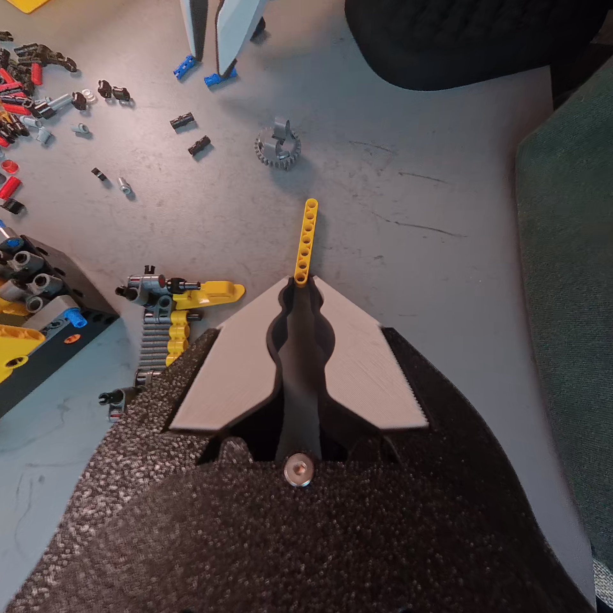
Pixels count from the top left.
What's the distance from my viewpoint to the spot at (x=281, y=141)? A rough figure will do. About 16 cm.
Give me the depth of the spot at (x=194, y=258). A rough figure will do. About 16 cm.
Need to know the nearer one: the spot at (x=275, y=377) or the spot at (x=590, y=336). The spot at (x=275, y=377).
Answer this for the image: the spot at (x=45, y=472) closer to the camera than the spot at (x=92, y=154)? Yes.
Tell me the distance between the camera and the spot at (x=450, y=21). A rough figure will do. About 17 cm.
Determine the distance from the spot at (x=275, y=377) to the spot at (x=92, y=154). A rough figure will do. About 21 cm.
Using depth, how far is the spot at (x=194, y=258) from the spot at (x=450, y=21)? A rough figure will do. About 23 cm.
